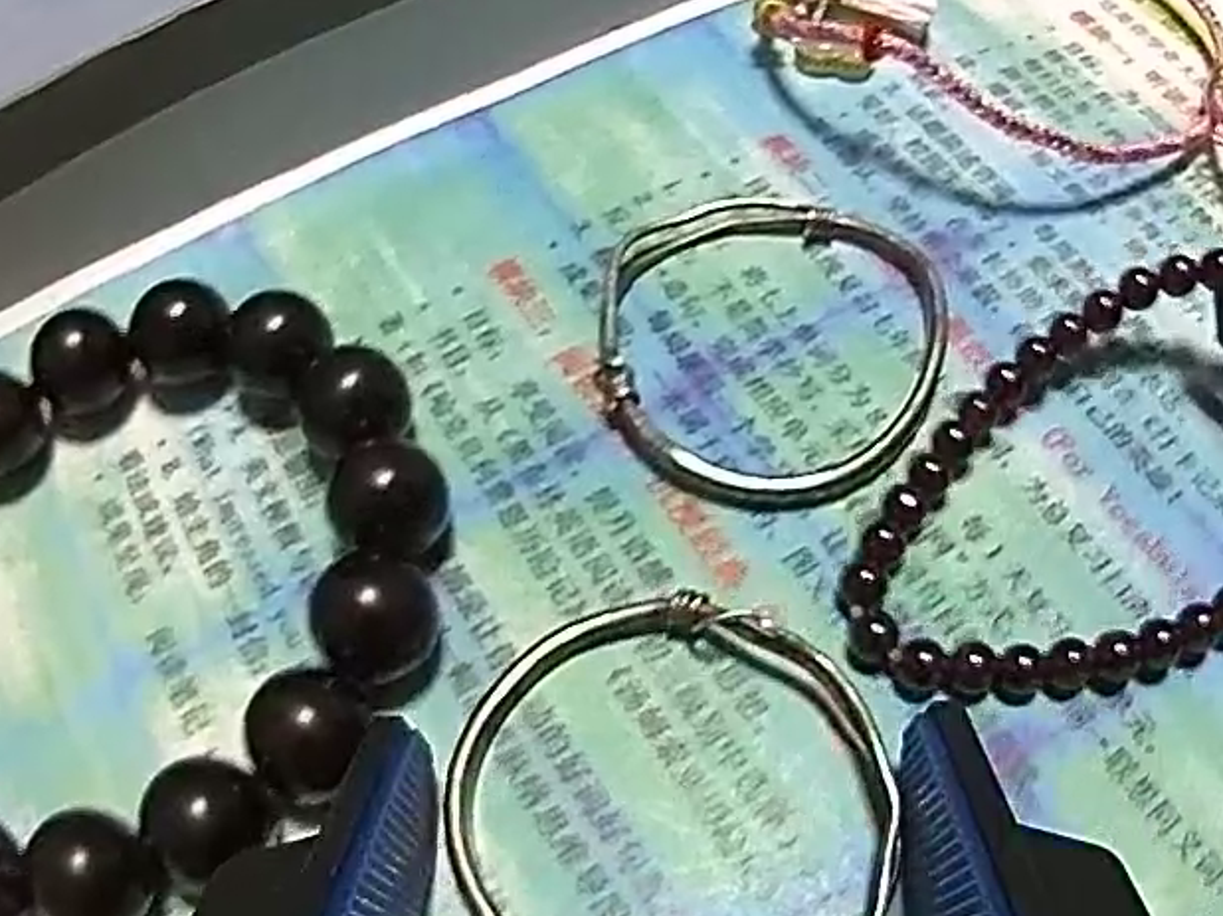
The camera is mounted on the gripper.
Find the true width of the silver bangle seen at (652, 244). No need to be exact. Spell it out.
Four centimetres.
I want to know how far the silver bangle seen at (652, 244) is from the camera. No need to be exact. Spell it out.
Seventeen centimetres.
